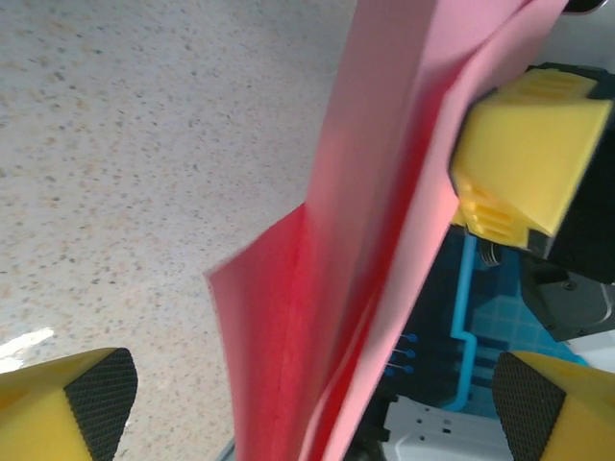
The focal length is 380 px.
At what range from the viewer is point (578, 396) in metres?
0.07

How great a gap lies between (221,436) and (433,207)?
1.230 ft

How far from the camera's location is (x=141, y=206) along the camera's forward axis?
9.70 inches

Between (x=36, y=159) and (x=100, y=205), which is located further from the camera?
(x=100, y=205)

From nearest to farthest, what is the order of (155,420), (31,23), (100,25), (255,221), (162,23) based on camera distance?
1. (31,23)
2. (100,25)
3. (162,23)
4. (155,420)
5. (255,221)

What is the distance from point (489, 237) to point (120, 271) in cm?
21.3

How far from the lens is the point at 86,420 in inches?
2.98

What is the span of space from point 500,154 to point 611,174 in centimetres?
7.5

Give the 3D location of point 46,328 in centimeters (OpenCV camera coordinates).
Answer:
(-14.0, 5.3, 19.8)

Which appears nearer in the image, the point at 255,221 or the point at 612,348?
the point at 612,348

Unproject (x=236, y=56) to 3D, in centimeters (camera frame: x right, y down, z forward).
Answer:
(-6.0, -14.8, 31.6)

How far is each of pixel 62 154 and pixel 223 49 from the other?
161 mm

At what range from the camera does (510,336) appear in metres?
0.64

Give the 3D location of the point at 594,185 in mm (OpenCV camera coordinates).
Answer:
(102, -16, 131)

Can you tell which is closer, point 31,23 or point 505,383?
point 505,383

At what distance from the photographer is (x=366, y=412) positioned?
43.2cm

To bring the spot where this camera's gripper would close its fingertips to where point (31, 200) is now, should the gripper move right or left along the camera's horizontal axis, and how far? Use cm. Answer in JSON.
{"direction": "left", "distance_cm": 13.8}

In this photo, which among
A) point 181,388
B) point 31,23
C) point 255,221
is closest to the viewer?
point 31,23

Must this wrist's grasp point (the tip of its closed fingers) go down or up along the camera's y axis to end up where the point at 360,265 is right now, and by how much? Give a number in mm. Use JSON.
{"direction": "up", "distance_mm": 27}

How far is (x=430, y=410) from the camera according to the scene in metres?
0.42

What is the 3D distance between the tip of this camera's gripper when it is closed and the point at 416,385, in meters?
0.72

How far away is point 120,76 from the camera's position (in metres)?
0.22

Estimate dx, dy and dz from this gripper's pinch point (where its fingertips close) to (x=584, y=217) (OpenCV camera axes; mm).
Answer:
(99, -39, 40)

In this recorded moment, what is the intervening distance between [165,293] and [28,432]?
0.22 meters

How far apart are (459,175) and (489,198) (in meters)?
0.01

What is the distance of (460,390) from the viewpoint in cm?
68.9

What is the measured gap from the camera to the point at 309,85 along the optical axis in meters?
0.46
